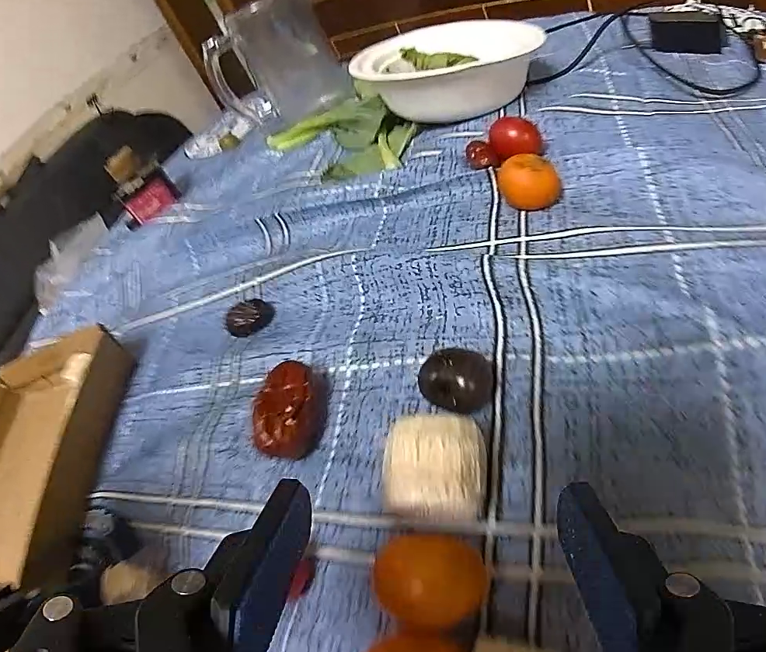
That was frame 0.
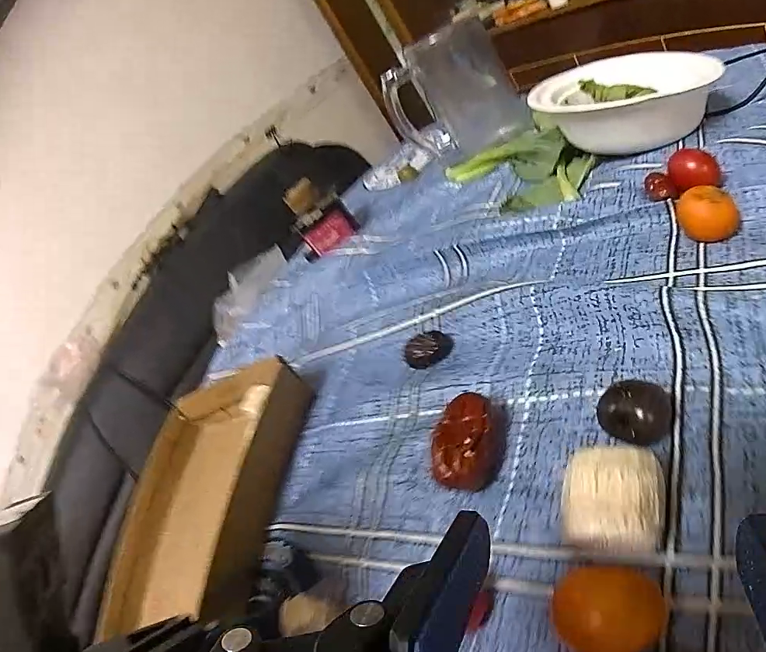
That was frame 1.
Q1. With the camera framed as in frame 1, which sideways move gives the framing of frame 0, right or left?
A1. right

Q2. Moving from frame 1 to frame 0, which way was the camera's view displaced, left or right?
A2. right

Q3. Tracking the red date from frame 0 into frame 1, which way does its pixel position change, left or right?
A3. right

